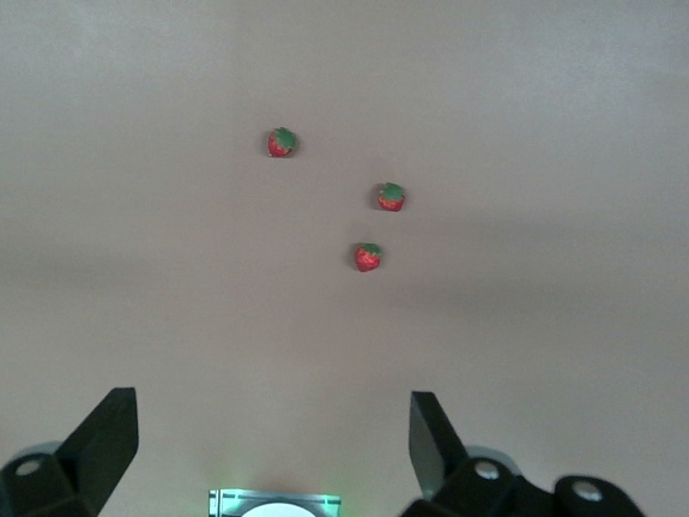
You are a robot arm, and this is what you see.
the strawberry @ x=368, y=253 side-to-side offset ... Right: 87 millimetres.
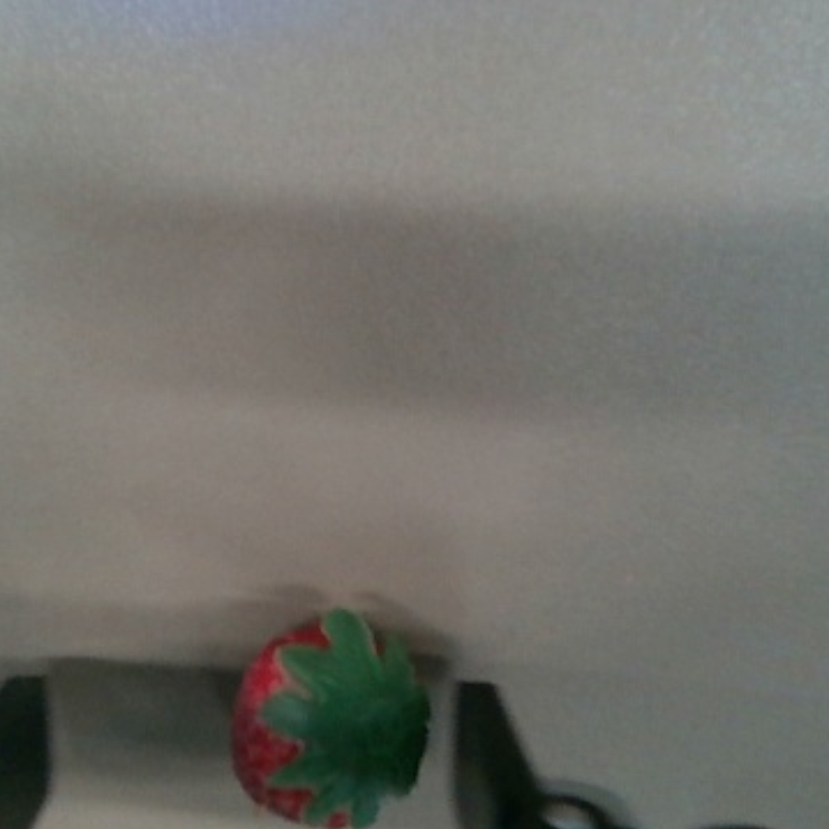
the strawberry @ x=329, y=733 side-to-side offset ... Right: 12 millimetres.
